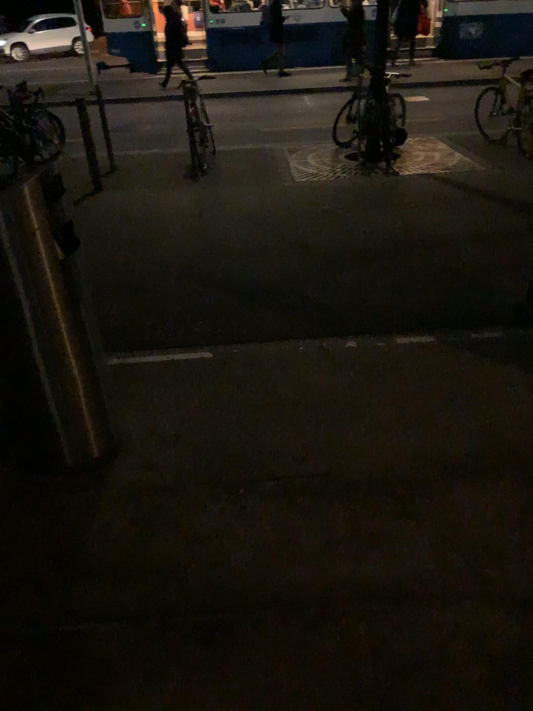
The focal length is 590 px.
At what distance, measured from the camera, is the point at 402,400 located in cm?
239

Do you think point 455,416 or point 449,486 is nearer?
point 449,486

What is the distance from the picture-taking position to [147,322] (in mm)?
3518

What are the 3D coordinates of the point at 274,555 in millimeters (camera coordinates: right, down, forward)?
(28, 618, 1748)

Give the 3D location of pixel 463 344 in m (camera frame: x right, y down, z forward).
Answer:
(0.93, -0.02, 2.77)

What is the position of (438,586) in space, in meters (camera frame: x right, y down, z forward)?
(0.48, 0.66, 1.63)

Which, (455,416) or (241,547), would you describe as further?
(455,416)

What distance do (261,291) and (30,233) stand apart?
7.23 feet

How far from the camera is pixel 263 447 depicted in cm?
218

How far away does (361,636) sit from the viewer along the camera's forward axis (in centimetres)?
152

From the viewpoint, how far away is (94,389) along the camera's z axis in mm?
2055

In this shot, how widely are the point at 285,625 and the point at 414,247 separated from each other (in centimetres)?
338

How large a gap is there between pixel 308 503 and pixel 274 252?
276 cm

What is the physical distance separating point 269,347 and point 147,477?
986mm

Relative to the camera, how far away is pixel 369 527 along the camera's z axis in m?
1.82

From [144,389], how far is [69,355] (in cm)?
70

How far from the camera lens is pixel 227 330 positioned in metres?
3.36

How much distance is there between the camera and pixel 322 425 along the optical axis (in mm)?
2281

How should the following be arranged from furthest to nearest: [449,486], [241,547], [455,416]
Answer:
[455,416], [449,486], [241,547]

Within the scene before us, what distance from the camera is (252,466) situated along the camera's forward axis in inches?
82.4

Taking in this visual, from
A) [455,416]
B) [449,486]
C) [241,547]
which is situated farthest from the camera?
[455,416]

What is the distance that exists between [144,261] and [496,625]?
139 inches
